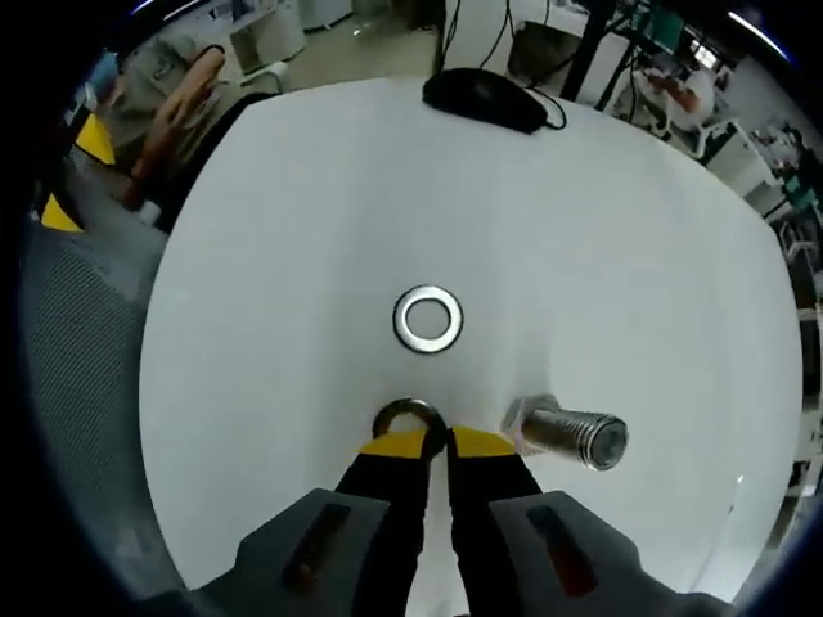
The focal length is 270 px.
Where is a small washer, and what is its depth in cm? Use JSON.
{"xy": [427, 292], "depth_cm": 14.6}
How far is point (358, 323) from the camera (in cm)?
14.0
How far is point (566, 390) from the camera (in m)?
0.13
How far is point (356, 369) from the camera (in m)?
0.13
